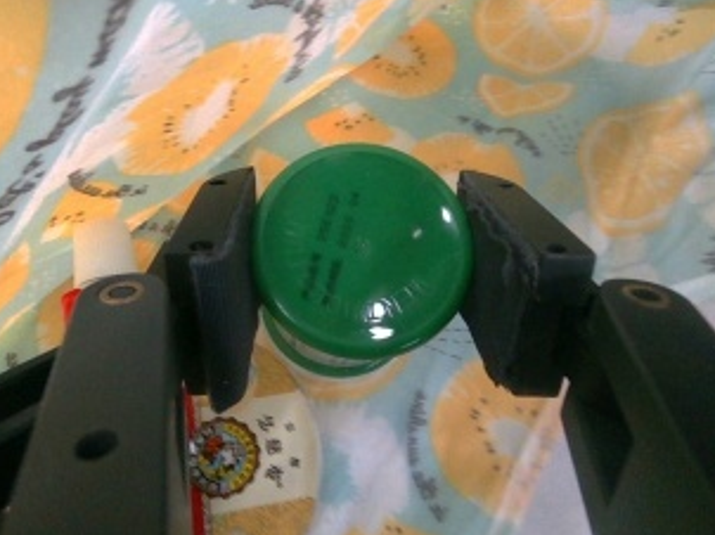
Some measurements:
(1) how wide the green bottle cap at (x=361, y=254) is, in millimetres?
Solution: 42 mm
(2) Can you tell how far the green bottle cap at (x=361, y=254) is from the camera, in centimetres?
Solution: 9.7 cm
